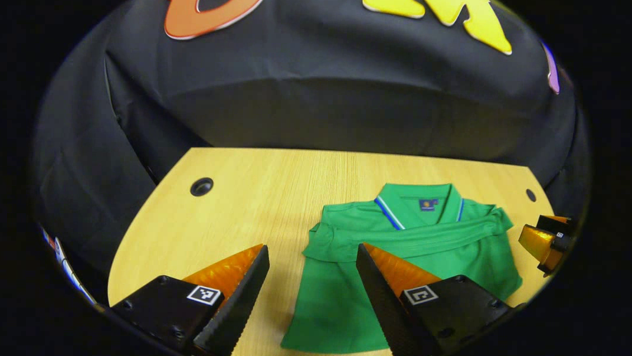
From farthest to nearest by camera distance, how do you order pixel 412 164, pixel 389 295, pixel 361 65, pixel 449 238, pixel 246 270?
1. pixel 412 164
2. pixel 361 65
3. pixel 449 238
4. pixel 246 270
5. pixel 389 295

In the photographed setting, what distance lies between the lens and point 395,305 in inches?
2.56

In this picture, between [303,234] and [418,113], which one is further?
[418,113]

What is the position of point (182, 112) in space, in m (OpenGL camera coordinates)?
(-0.311, 0.172, -0.335)

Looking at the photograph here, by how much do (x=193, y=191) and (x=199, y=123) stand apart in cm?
18.9

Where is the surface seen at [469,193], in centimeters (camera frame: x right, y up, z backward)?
(30.9, -3.8, -28.7)

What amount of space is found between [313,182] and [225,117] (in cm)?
25.1

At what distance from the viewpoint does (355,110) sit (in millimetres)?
324

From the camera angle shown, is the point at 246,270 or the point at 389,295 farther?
the point at 246,270

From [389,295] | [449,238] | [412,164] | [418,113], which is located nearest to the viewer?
[389,295]

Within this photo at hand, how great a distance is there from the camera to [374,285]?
9.6 cm

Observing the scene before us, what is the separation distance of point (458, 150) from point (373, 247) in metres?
0.395

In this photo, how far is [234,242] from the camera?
9.63 inches

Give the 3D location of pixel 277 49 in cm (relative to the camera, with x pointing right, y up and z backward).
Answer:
(-6.5, 24.4, -24.2)

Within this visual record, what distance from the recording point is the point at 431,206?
0.275 meters

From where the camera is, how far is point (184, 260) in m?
0.208

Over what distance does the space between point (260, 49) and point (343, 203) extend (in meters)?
0.332

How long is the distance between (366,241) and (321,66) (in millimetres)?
315

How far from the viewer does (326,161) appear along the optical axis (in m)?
0.389

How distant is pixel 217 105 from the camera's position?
0.330 meters

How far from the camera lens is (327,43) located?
230mm

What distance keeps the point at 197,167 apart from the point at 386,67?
0.456 meters

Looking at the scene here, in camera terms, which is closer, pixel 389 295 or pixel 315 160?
pixel 389 295
